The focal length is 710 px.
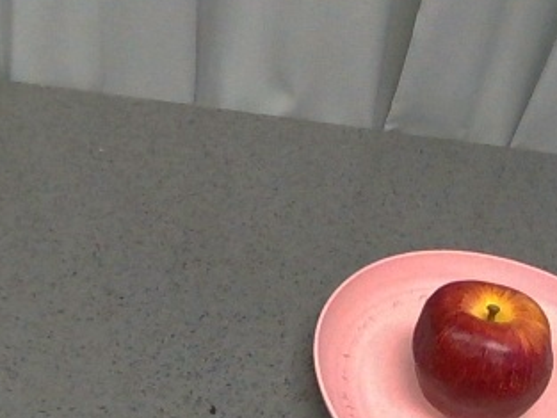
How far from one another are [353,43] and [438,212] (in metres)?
0.18

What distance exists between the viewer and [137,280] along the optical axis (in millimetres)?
522

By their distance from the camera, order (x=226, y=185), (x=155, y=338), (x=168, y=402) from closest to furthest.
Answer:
1. (x=168, y=402)
2. (x=155, y=338)
3. (x=226, y=185)

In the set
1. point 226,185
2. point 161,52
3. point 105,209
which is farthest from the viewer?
point 161,52

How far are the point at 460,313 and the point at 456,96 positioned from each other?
0.35 meters

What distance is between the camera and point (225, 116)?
2.454 ft

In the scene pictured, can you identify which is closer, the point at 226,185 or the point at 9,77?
the point at 226,185

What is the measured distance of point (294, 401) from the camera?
0.45 meters

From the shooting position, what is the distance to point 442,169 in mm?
703

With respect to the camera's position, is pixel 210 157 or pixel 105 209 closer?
pixel 105 209

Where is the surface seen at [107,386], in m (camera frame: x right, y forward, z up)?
(-0.107, 0.437, -0.111)

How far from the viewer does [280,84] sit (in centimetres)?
73.8

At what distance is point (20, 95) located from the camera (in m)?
0.74

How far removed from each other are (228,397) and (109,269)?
146 millimetres

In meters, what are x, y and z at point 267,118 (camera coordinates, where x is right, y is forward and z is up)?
(-0.012, 0.754, 0.096)

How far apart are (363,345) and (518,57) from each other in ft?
1.17

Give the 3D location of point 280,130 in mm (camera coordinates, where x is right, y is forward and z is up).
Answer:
(1, 734, 81)

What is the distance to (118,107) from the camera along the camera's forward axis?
0.74 meters

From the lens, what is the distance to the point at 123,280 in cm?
52.0

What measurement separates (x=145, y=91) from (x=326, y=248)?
11.68 inches

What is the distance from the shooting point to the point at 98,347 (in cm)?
46.2

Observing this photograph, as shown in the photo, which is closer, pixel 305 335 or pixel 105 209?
pixel 305 335

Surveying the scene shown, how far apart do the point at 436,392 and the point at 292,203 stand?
0.24 meters
